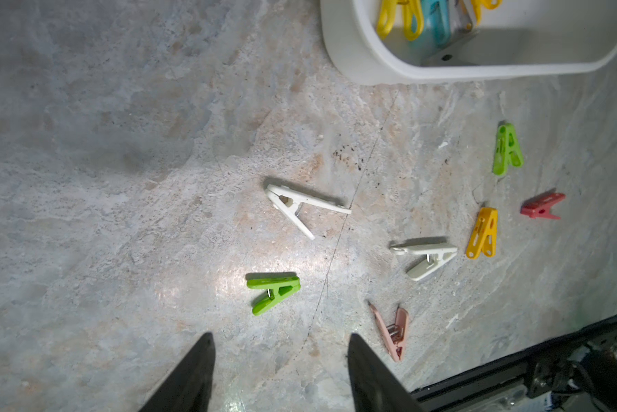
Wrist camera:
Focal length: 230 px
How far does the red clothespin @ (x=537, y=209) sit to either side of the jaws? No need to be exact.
12 inches to the right

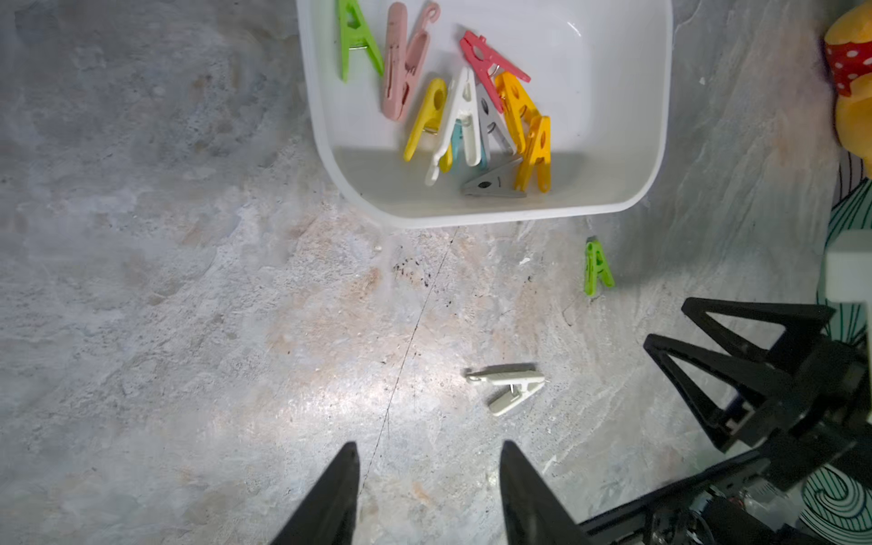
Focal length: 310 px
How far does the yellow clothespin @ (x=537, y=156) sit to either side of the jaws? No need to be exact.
3 inches to the right

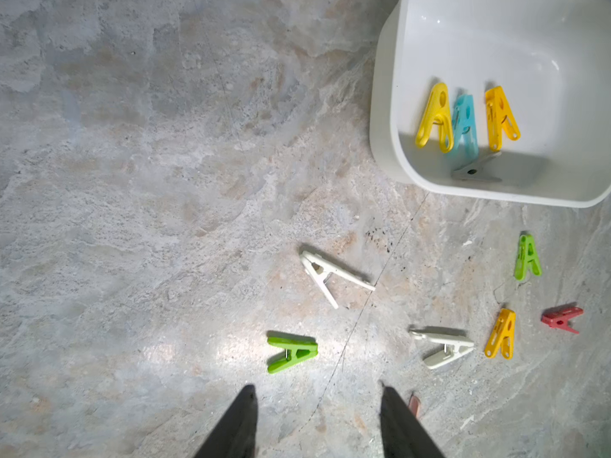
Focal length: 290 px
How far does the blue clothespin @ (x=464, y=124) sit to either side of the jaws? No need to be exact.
6 inches to the right

